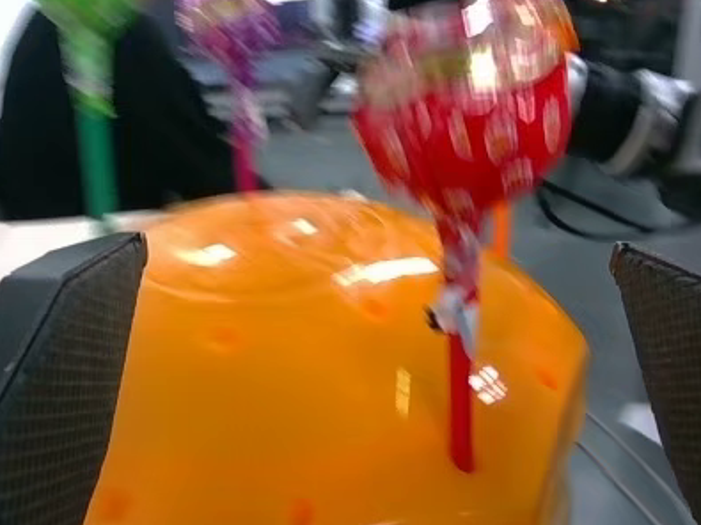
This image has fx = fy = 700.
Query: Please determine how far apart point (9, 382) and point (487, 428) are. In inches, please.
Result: 3
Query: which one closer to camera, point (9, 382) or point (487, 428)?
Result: point (9, 382)
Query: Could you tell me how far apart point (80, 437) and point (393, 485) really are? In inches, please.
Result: 2
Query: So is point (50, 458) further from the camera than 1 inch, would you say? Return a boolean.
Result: True
